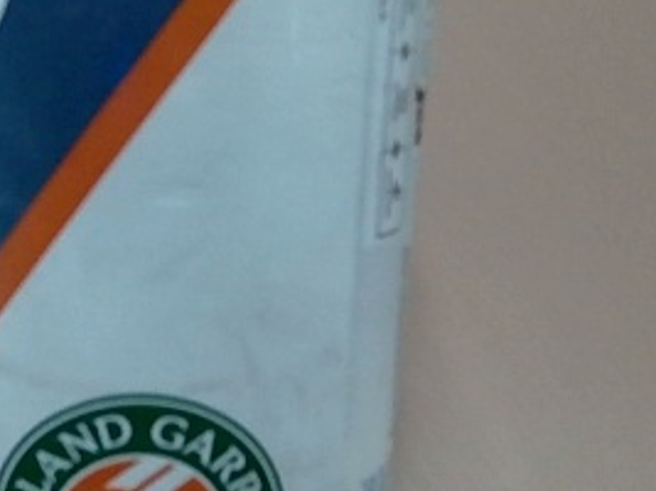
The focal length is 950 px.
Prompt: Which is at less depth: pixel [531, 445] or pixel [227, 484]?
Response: Going with pixel [227, 484].

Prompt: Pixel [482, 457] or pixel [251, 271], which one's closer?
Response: Looks like pixel [251, 271].

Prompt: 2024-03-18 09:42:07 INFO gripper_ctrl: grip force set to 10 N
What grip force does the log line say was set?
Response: The log line says the grip force was set to 10 N.

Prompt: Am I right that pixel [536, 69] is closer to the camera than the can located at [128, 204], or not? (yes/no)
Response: No.

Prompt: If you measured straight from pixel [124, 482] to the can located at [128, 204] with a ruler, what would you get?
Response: It comes to 2.6 centimeters.

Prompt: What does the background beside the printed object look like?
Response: It is a plain, blurry surface in a pinkish-beige or tan shade.

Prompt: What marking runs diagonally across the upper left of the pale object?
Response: An orange stripe bordering dark blue

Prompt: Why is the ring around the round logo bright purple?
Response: The ring around the round logo is actually dark green, not purple.

